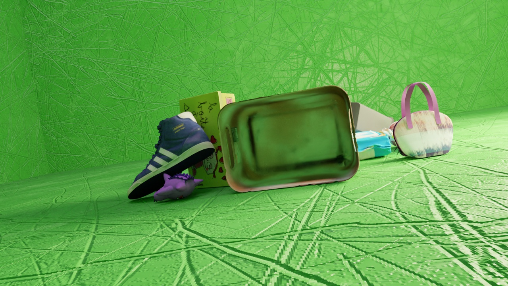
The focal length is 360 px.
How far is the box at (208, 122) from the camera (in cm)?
88.0
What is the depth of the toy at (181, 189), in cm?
75.8
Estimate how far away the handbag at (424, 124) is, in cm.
83.7
